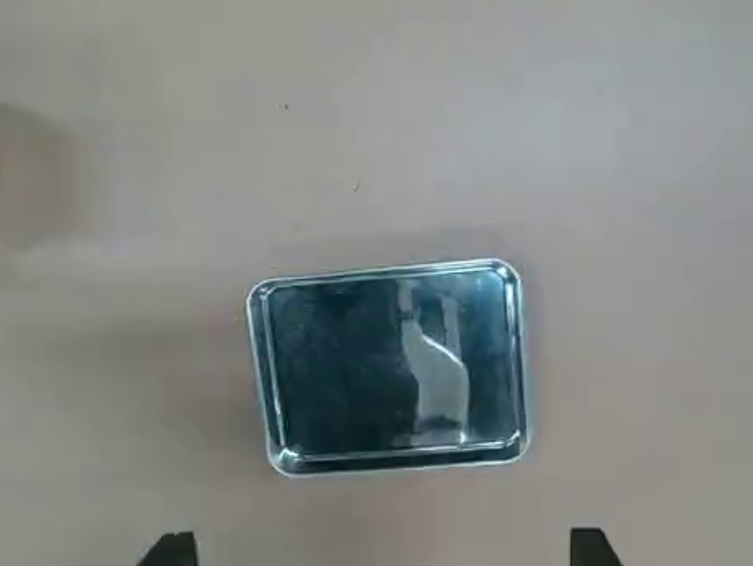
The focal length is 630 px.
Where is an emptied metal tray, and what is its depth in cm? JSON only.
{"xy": [391, 367], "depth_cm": 62.8}
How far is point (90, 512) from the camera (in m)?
0.68
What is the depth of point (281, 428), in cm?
64.3
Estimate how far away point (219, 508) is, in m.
0.67
